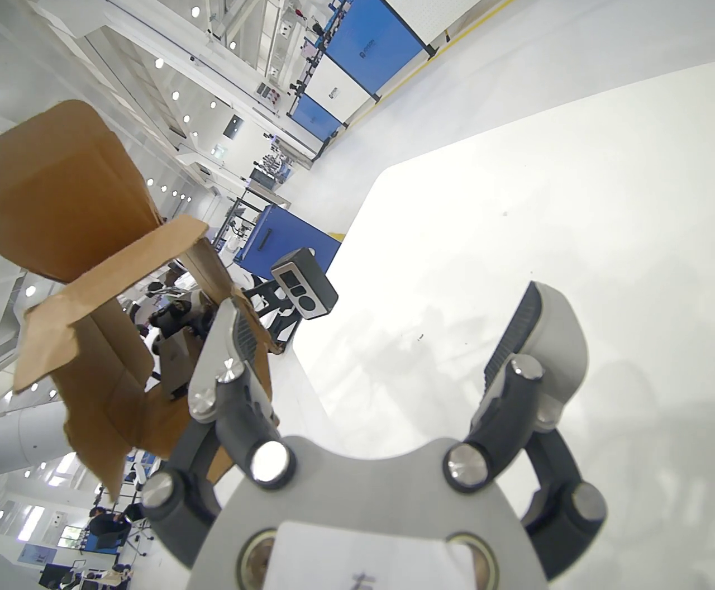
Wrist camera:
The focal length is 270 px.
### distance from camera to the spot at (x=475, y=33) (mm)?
2394

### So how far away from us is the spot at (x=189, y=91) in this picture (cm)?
481

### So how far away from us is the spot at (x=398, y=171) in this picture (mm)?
720

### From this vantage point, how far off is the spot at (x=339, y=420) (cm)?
44

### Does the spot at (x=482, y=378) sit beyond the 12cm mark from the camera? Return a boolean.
True

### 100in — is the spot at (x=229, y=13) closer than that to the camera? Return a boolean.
False

